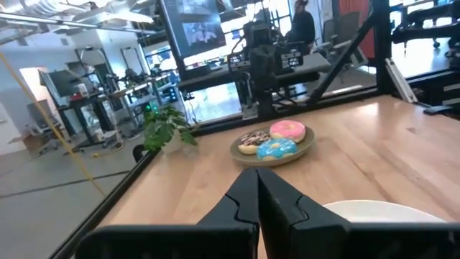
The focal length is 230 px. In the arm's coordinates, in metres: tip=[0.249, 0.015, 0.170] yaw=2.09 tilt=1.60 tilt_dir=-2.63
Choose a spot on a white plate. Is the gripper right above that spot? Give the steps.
White plate: pixel (356, 211)
Where the gripper would land: below the picture
Gap right in the picture ≈ 0.109 m
Gap up in the picture ≈ 0.148 m
Picture right, in the arm's axes = (cos(yaw), sin(yaw)) = (cos(2.09), sin(2.09)) = (-0.496, 0.868)
Picture up, in the arm's axes = (-sin(yaw), cos(yaw)) = (-0.868, -0.496)
Move = gap right × picture right + gap up × picture up = 0.109 × (-0.496, 0.868) + 0.148 × (-0.868, -0.496) = (-0.183, 0.021) m
New position = tip + move = (0.249, 0.015) + (-0.183, 0.021) = (0.066, 0.036) m
Distance to move = √((-0.183)² + 0.021²) = 0.184 m
Lined up (within 0.02 m)? 0.184 ≥ 0.02, so no
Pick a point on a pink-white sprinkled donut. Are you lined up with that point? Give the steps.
Pink-white sprinkled donut: pixel (288, 129)
Where the gripper would land: below the picture
Gap right in the picture ≈ 0.084 m
Gap up in the picture ≈ 0.394 m
Picture right, in the arm's axes = (cos(yaw), sin(yaw)) = (cos(2.09), sin(2.09)) = (-0.496, 0.868)
Picture up, in the arm's axes = (-sin(yaw), cos(yaw)) = (-0.868, -0.496)
Move = gap right × picture right + gap up × picture up = 0.084 × (-0.496, 0.868) + 0.394 × (-0.868, -0.496) = (-0.384, -0.123) m
New position = tip + move = (0.249, 0.015) + (-0.384, -0.123) = (-0.135, -0.108) m
Distance to move = √((-0.384)² + (-0.123)²) = 0.403 m
Lined up (within 0.02 m)? 0.403 ≥ 0.02, so no
